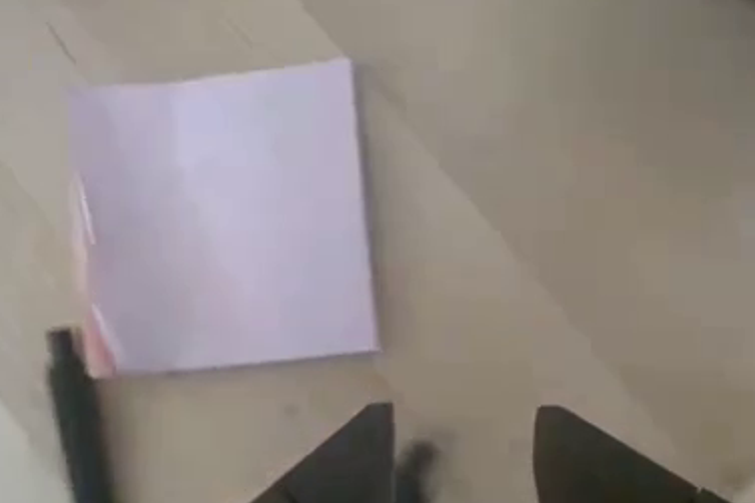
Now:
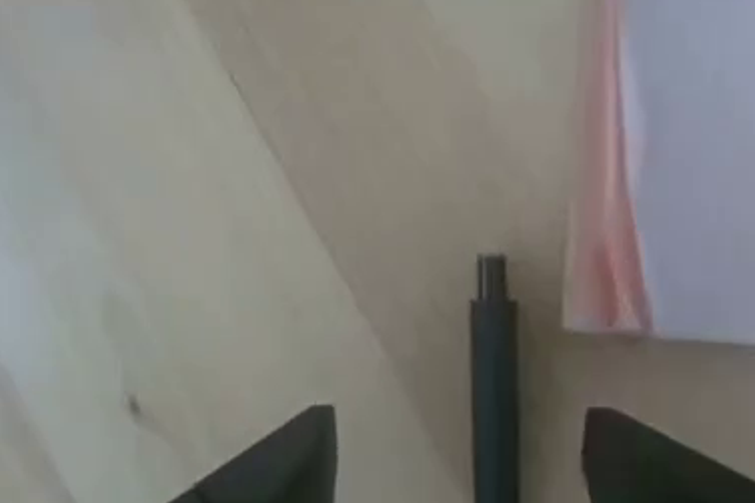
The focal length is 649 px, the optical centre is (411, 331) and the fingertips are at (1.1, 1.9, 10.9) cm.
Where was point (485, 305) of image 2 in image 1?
[59, 366]
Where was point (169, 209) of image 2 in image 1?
out of view
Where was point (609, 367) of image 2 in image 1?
[161, 402]
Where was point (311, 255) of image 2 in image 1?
out of view
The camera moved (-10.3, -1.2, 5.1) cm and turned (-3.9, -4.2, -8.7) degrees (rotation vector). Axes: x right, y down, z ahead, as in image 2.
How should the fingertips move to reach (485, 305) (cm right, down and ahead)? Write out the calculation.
In image 1: (59, 366)
Lens distortion: small
With the camera's turn undone = (59, 366) rotated by (3.9, 4.2, 8.7) degrees = (120, 273)
Shift in x = 120 - 485 = -365 px
Pixels from centre = 120 - 411 = -291 px
Depth = (focal length * move right - pixels from centre * move ahead) / shift = (649 * (-10.3) - (-291) * 5.1) / (-365) = (-6684.7 - (-1484.1)) / (-365) = -5200.6 / (-365) = 14.2 cm
Right of the camera = (x - centre x) * depth / focal length = (485 - 411) * 14.2 / 649 = 1.6 cm
Down from the camera = (y - centre y) * depth / focal length = (305 - 331) * 14.2 / 649 = -0.6 cm
From the fingertips = (right, down, depth) - fingertips = (1.6, -0.6, 14.2) - (1.1, 1.9, 10.9) = (0.5, -2.5, 3.3) cm
Between the fingers? no
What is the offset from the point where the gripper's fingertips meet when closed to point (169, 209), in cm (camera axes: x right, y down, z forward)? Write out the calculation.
In image 1: out of view, so can't triangulate
Depth by eye: about 16.8 cm
Right of the camera = (x - centre x) * depth / focal length = (169 - 411) * 16.8 / 649 = -6.3 cm
Down from the camera = (y - centre y) * depth / focal length = (209 - 331) * 16.8 / 649 = -3.2 cm
From the fingertips = (right, down, depth) - fingertips = (-6.3, -3.2, 16.8) - (1.1, 1.9, 10.9) = (-7.4, -5.1, 5.9) cm
Between the fingers? no
